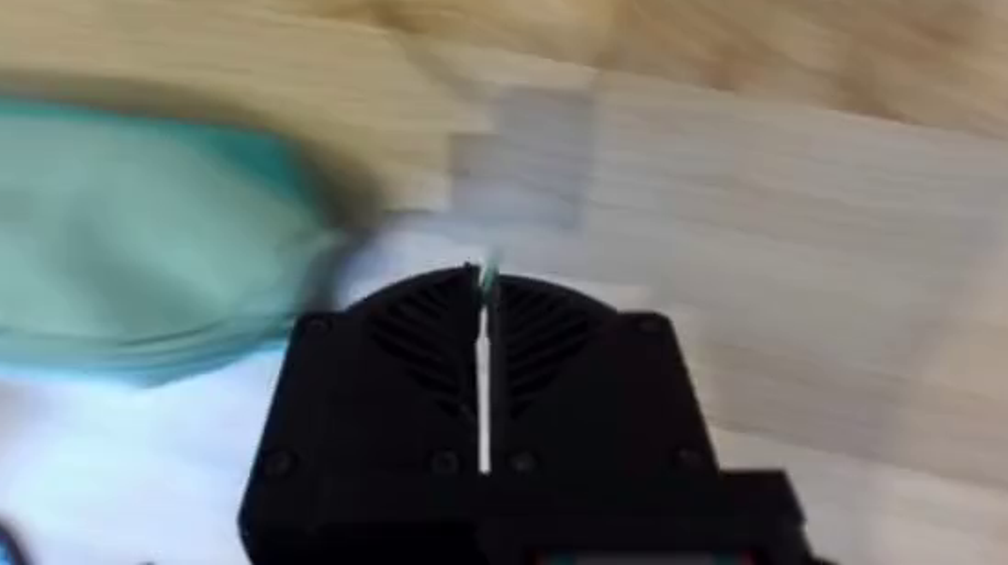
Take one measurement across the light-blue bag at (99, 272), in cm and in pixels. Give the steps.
True span ≈ 7.9 cm
Edges: (89, 372), (115, 115)
Span in pixels = √((115 - 89)² + (372 - 115)²) = 258 px
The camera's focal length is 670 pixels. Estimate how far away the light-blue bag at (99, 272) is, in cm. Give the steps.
Distance from the camera = focal length · true span / span in pixels = 670 · 7.9 / 258 = 20.5 cm
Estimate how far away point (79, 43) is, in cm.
22.6
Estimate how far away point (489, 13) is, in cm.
19.2
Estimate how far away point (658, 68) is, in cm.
19.0
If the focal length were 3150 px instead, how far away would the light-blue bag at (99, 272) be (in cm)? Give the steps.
Distance from the camera = focal length · true span / span in pixels = 3150 · 7.9 / 258 = 96.5 cm
